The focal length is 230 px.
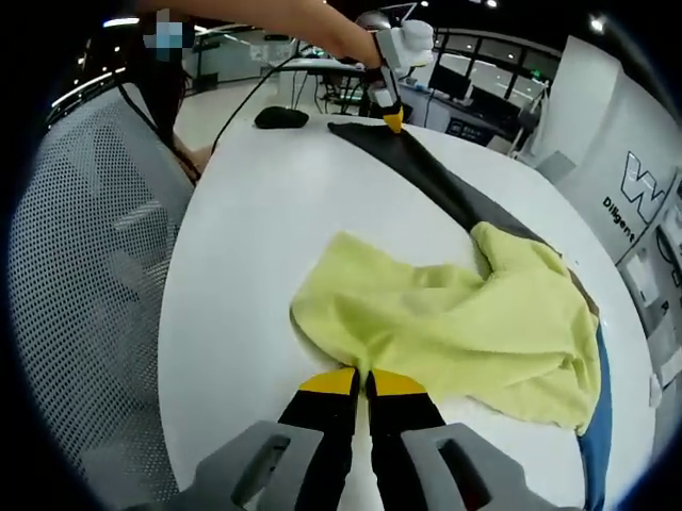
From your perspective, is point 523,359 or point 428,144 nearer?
point 523,359

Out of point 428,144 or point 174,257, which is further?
point 428,144

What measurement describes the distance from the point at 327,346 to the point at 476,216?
0.734 ft

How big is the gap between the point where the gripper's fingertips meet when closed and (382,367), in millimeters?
10

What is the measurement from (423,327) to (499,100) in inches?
138.62

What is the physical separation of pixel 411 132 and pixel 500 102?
3.040 metres

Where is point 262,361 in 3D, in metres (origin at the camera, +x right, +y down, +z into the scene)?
(-0.053, 0.055, 0.115)

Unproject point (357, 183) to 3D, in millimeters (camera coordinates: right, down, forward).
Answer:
(4, -94, 246)

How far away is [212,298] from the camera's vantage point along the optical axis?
0.131 meters

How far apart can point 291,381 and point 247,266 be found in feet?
0.289

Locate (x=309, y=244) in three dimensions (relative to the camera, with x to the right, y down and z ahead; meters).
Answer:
(-0.035, -0.017, 0.177)

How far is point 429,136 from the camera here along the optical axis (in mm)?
456

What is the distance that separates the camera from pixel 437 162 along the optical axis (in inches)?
11.51

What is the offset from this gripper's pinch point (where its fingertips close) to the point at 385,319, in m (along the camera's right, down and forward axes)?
(0.007, -0.024, 0.002)

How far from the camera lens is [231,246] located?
161mm

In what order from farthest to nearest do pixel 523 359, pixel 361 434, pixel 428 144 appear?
pixel 428 144, pixel 523 359, pixel 361 434

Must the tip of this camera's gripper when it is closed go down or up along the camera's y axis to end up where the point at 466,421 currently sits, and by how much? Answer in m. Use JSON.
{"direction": "down", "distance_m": 0.045}

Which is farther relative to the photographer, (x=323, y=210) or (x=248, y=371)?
(x=323, y=210)

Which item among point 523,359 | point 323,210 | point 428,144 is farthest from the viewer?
point 428,144

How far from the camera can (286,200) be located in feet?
0.674

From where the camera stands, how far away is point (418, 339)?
127 mm

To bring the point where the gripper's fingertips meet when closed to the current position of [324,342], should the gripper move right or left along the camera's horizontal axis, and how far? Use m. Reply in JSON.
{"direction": "left", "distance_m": 0.028}

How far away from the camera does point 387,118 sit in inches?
11.51

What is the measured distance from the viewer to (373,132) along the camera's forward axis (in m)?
0.335

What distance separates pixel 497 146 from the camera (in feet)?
5.750

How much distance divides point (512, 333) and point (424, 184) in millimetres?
208

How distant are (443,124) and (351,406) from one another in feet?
7.241
